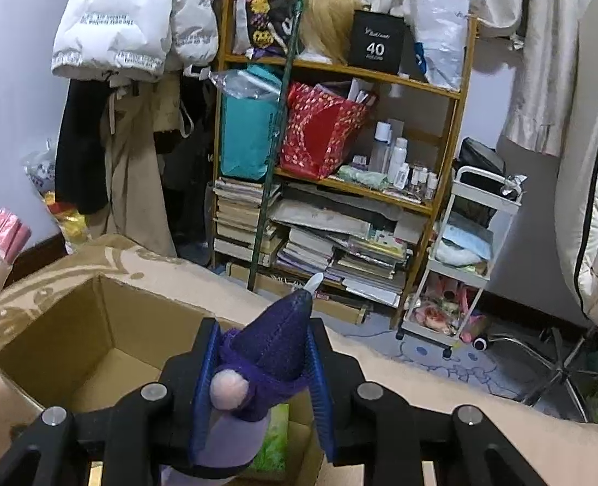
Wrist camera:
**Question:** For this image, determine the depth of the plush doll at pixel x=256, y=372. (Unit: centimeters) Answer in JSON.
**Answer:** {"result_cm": 9.2}

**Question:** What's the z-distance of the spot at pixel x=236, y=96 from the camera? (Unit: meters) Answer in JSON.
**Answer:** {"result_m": 0.833}

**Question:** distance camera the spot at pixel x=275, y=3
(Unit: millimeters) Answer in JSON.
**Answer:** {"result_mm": 762}

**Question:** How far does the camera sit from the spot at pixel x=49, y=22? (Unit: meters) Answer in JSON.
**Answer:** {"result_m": 0.738}

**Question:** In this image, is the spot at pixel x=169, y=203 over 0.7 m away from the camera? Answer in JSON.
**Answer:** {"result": true}

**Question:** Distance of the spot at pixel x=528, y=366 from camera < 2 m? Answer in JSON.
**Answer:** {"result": true}

